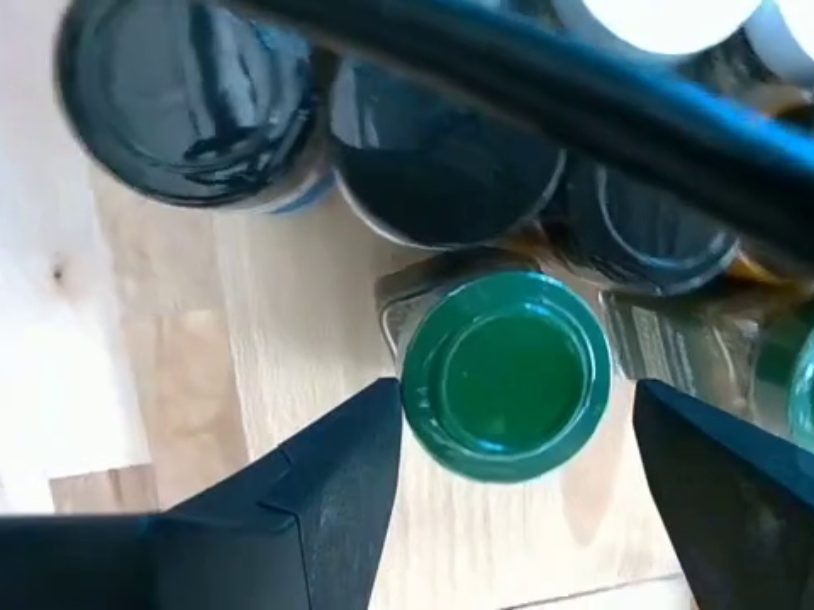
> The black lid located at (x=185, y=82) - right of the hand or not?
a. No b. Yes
a
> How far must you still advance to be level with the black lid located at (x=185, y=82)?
8 millimetres
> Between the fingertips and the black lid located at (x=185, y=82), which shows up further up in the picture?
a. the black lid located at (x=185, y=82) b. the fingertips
a
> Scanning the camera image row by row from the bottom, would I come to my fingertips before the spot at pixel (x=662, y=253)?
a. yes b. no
a
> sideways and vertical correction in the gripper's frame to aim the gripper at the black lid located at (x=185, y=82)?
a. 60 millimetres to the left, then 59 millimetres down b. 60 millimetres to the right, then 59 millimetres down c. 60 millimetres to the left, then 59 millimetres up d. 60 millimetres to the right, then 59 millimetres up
c
